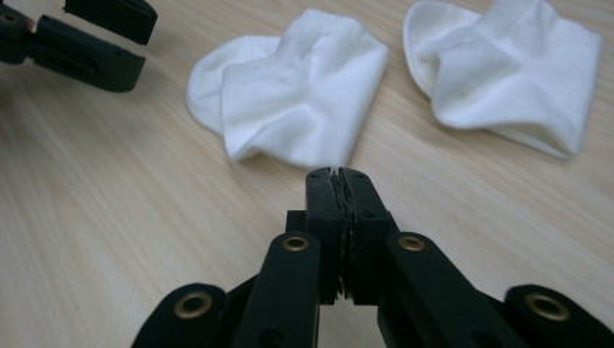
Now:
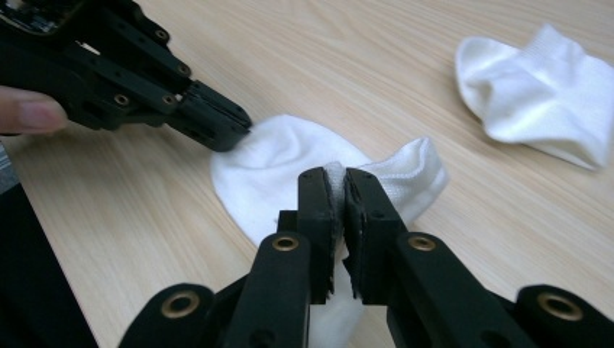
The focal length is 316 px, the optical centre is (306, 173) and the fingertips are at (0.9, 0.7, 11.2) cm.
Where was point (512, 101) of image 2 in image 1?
[467, 77]
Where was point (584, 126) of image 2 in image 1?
[554, 106]
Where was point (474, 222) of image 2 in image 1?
[418, 226]
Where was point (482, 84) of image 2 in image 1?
[433, 57]
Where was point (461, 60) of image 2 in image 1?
[409, 27]
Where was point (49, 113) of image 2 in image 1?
out of view
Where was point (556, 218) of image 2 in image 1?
[518, 217]
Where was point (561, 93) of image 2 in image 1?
[527, 66]
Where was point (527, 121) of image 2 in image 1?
[486, 100]
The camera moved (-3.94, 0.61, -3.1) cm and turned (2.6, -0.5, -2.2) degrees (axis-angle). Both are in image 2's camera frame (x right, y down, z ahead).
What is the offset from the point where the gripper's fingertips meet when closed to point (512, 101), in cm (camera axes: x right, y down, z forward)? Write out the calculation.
Same point in image 1: (467, 77)
Lens distortion: small
Without the rotation = (467, 77) rotated by (-2.6, 0.5, 2.2) degrees = (472, 98)
Disparity in x = 472 - 512 = -40 px
Pixels from centre = 472 - 306 = 166 px
Depth = (focal length · move right - pixels from centre · move ahead) / disparity = (316 · (-3.94) - 166 · (-3.1)) / (-40) = (-1245.04 - (-514.6)) / (-40) = -730.44 / (-40) = 18.3 cm
Right of the camera = (x - centre x) · depth / focal length = (512 - 306) · 18.3 / 316 = 11.9 cm
Down from the camera = (y - centre y) · depth / focal length = (101 - 173) · 18.3 / 316 = -4.2 cm
From the fingertips = (right, down, depth) - fingertips = (11.9, -4.2, 18.3) - (0.9, 0.7, 11.2) = (11.0, -4.9, 7.1) cm
Is that point where the fingertips would close? no
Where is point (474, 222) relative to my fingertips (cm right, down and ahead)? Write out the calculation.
Same point in image 1: (418, 226)
Lens distortion: small
Without the rotation = (418, 226) rotated by (-2.6, 0.5, 2.2) degrees = (420, 245)
Disparity in x = 420 - 474 = -54 px
Pixels from centre = 420 - 306 = 114 px
Depth = (focal length · move right - pixels from centre · move ahead) / disparity = (316 · (-3.94) - 114 · (-3.1)) / (-54) = (-1245.04 - (-353.4)) / (-54) = -891.64 / (-54) = 16.5 cm
Right of the camera = (x - centre x) · depth / focal length = (474 - 306) · 16.5 / 316 = 8.8 cm
Down from the camera = (y - centre y) · depth / focal length = (222 - 173) · 16.5 / 316 = 2.6 cm
From the fingertips = (right, down, depth) - fingertips = (8.8, 2.6, 16.5) - (0.9, 0.7, 11.2) = (7.9, 1.9, 5.3) cm
Is that point where the fingertips would close? no
